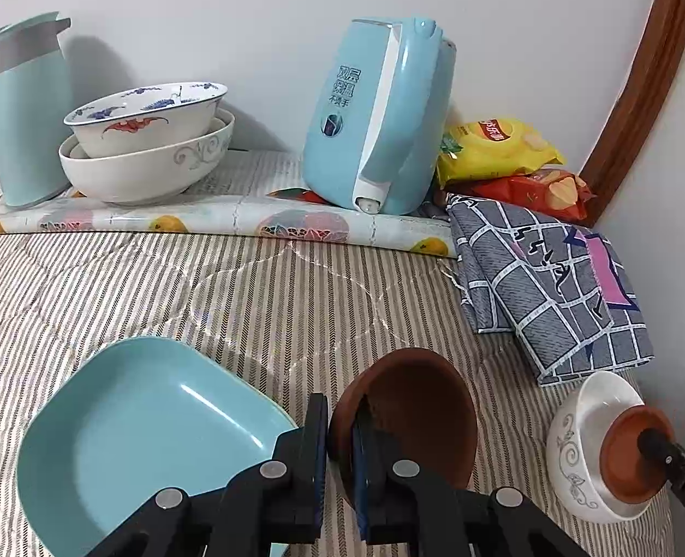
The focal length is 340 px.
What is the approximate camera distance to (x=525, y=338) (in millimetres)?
235

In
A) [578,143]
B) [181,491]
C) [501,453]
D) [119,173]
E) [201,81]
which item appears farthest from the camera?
[578,143]

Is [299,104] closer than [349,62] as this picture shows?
No

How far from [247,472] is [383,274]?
0.803 feet

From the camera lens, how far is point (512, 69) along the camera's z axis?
1.214 feet

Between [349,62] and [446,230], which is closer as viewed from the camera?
[349,62]

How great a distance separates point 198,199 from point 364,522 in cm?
31.6

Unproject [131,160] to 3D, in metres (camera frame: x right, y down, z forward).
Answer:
(-0.173, -0.103, 0.227)

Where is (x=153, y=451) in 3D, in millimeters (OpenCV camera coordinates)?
(-107, 94, 147)

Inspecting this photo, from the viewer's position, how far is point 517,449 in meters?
0.21

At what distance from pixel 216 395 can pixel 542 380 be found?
261 mm

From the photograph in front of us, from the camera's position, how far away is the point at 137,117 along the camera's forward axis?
0.22 metres

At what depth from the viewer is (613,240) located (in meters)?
0.46

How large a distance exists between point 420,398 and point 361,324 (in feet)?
0.42

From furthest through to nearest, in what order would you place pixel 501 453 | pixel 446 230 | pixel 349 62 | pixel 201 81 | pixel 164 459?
pixel 201 81 > pixel 446 230 > pixel 349 62 > pixel 501 453 > pixel 164 459

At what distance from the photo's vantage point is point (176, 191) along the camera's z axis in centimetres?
28.6

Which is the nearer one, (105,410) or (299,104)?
(105,410)

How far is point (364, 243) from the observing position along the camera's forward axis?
1.021 ft

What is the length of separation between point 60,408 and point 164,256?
16.8 cm

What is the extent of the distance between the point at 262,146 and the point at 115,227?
23.8 cm

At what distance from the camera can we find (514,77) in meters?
0.38

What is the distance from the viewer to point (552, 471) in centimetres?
17.5

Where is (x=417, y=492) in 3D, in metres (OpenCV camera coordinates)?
(0.018, 0.049, 0.065)
